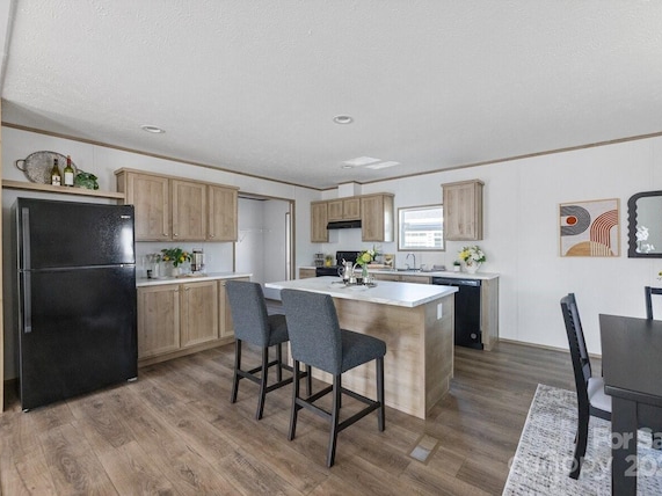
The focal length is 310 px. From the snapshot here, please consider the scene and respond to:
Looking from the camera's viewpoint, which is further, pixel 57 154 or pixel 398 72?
pixel 57 154

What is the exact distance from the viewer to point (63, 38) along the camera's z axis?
185 cm

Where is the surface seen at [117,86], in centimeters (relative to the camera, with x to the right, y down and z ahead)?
(-158, -120, 238)

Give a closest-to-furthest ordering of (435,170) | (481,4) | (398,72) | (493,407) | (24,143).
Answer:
1. (481,4)
2. (398,72)
3. (493,407)
4. (24,143)
5. (435,170)

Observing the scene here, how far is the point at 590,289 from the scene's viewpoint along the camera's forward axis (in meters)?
3.66

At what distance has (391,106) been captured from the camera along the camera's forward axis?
2.66m

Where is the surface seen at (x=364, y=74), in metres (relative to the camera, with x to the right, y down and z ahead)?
(0.24, -1.21, 2.17)

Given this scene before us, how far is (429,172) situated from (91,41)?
4.33m

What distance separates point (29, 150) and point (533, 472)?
5091 mm

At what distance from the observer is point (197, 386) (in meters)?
3.07

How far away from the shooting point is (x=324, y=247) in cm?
653

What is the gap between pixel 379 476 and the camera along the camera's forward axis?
1.80 metres

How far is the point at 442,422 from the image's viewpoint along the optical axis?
233cm

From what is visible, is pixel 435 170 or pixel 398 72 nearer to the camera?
pixel 398 72

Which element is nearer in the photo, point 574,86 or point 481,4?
point 481,4

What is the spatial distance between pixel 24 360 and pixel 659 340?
444 cm

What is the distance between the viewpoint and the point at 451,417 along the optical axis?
2381mm

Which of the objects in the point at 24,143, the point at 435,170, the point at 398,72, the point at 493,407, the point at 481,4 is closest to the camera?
the point at 481,4

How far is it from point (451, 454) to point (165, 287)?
3355 mm

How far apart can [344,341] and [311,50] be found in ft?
6.24

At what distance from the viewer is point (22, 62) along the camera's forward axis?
2101 mm

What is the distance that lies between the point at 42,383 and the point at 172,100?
8.46 ft

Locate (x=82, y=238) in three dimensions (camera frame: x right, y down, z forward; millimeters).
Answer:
(-2207, -88, 2867)
